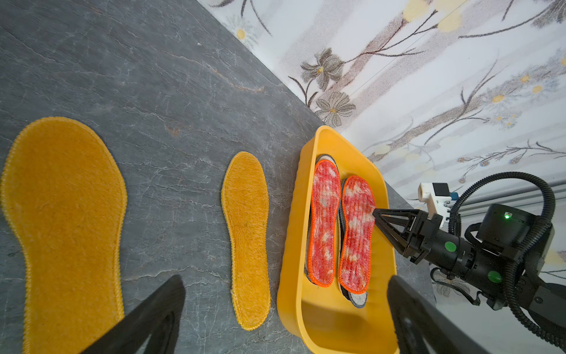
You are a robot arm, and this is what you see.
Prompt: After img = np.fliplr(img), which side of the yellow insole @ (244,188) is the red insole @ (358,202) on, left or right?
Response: Left.

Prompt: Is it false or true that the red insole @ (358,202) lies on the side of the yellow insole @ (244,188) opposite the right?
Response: False.

